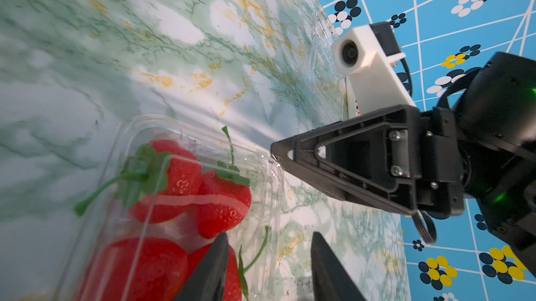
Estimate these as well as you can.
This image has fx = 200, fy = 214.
How far must the arm move sideways so the gripper is aligned with the container at column 81, row 298? -> Left: 8.6 cm
In the photo, does the shiny red strawberry at column 184, row 171 appear to the left of the hand? (yes/no) -> Yes
What depth would a depth sensor at the camera report for the shiny red strawberry at column 184, row 171? -> 12.5 cm
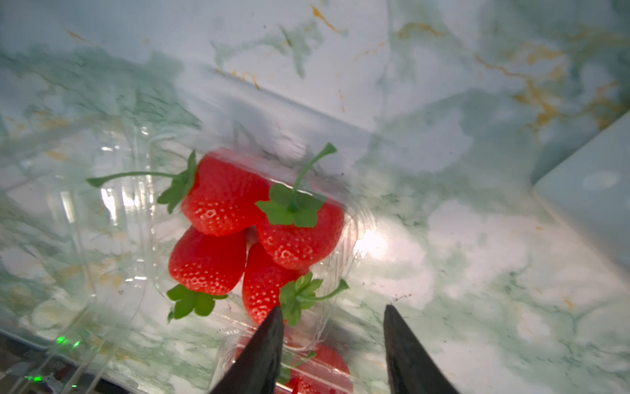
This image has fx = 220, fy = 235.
How far must the arm move sideways so the gripper is aligned with the shiny red strawberry at column 206, row 263? -> Left: 6.2 cm
What depth would a depth sensor at the camera report for the shiny red strawberry at column 206, row 263? -> 11.1 cm
